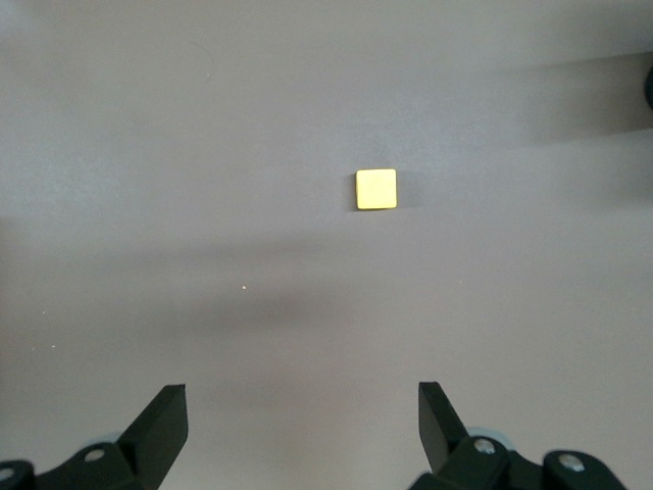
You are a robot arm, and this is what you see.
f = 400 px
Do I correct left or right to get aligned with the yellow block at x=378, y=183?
right
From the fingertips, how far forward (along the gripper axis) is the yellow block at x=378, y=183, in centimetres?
35.2 cm
